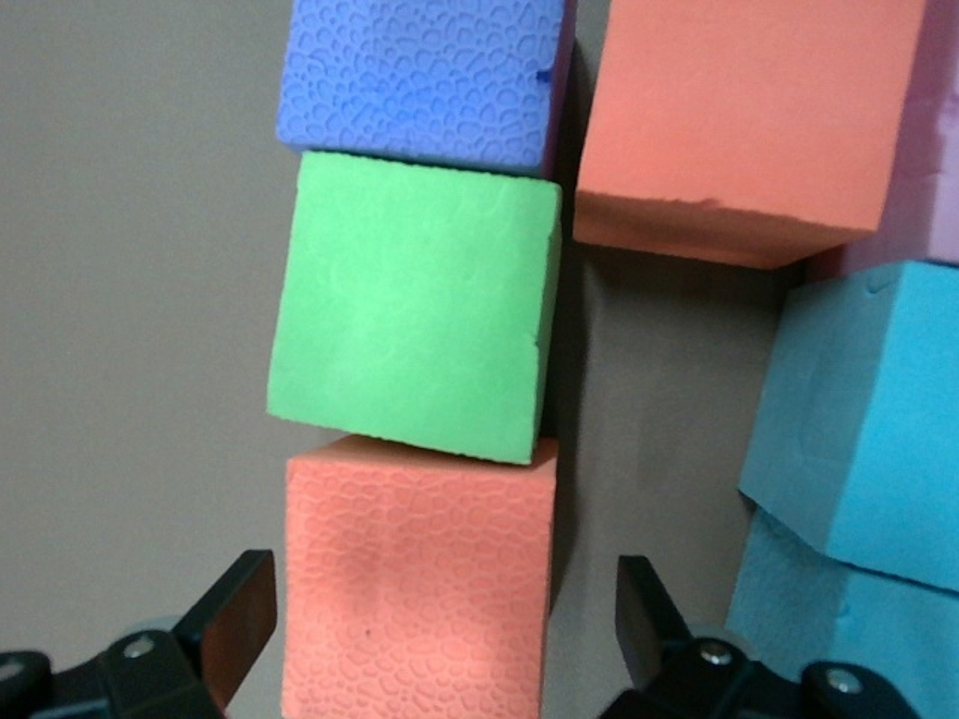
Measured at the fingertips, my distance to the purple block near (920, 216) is 14.3 cm.
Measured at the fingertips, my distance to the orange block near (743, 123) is 13.6 cm.
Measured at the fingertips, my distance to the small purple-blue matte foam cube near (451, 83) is 12.9 cm.
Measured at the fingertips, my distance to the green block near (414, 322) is 8.3 cm.
